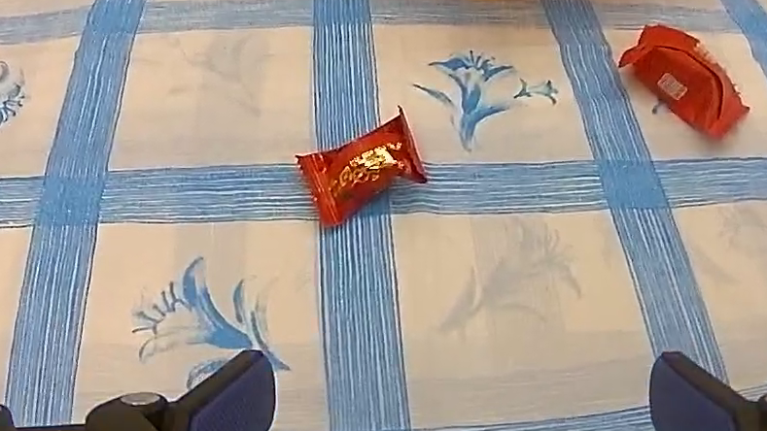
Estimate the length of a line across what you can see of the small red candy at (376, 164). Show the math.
Real span ≈ 4.5 cm
Endpoints: (311, 194), (416, 147)
Apparent span = √((416 - 311)² + (194 - 147)²) = 115 px
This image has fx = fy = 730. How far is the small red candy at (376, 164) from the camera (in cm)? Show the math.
Distance from the camera = focal length × real span / apparent span = 730 × 4.5 / 115 = 28.6 cm
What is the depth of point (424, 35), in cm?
35.1
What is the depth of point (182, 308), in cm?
24.8
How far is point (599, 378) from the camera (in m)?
0.255
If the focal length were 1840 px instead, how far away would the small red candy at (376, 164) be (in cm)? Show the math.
Distance from the camera = focal length × real span / apparent span = 1840 × 4.5 / 115 = 72.0 cm
